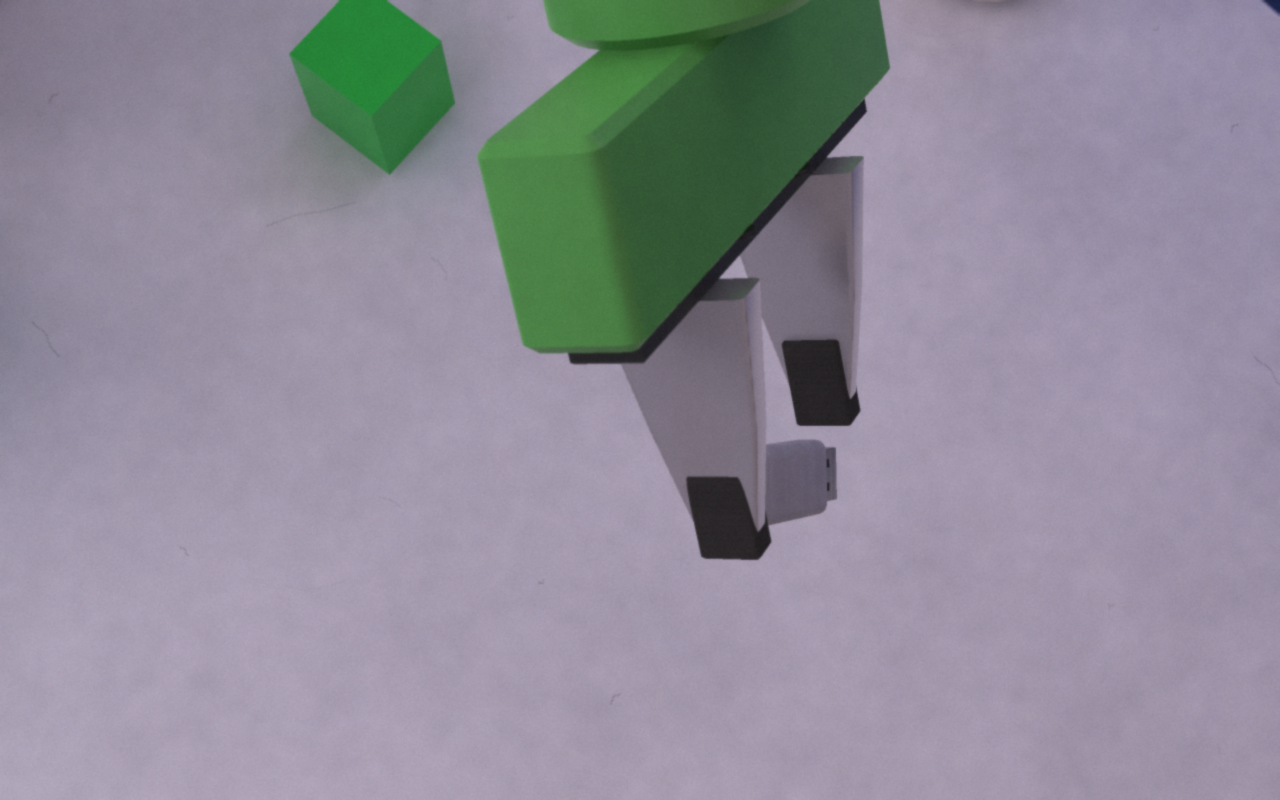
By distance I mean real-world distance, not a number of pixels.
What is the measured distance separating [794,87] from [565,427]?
1.122 ft

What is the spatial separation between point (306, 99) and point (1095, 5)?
0.970 ft

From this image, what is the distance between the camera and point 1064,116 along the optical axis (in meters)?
0.82

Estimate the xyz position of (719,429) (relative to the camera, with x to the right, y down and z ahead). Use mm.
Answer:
(16, 6, 446)

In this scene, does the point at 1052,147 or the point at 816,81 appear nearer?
the point at 816,81

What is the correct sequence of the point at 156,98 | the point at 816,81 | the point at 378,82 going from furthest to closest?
the point at 156,98 → the point at 378,82 → the point at 816,81

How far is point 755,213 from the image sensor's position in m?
0.44

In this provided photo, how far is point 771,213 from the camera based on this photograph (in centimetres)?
46.2

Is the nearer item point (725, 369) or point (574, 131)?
point (574, 131)

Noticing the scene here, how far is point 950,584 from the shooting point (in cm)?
77.0

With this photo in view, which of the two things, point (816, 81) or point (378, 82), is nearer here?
point (816, 81)

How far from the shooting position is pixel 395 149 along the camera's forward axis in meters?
0.81

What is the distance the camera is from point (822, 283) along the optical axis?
495 mm

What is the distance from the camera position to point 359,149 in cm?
82.2

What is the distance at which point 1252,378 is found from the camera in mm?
791

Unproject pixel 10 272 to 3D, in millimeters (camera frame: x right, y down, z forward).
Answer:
(-229, -46, 813)

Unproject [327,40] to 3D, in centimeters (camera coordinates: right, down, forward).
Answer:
(-11.0, -12.6, 78.3)

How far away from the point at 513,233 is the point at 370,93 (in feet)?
1.30

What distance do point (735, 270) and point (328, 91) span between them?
15.8 centimetres

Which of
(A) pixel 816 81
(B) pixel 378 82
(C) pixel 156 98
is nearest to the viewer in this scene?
(A) pixel 816 81

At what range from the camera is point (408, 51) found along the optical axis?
781 millimetres

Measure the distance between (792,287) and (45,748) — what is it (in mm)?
379

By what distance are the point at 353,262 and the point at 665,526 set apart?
15.1 centimetres
